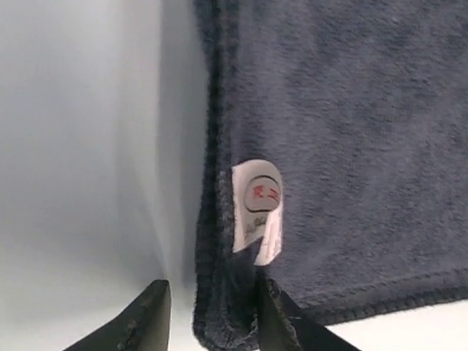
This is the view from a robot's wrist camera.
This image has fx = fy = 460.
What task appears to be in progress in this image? A gripper appears to be grasping or handling a piece of fabric by its corner.
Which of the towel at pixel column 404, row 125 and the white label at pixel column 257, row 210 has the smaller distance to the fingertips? the white label
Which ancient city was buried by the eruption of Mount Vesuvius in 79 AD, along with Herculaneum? The ancient Roman city of Pompeii was buried by that eruption.
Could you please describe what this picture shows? The picture shows a close view of a dark bluish-grey cloth with a white label bearing red markings near its edge, with dark gripper fingers at its lower corner against a pale background.
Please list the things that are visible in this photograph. Dark cloth, white label, black gripper fingers, pale surface
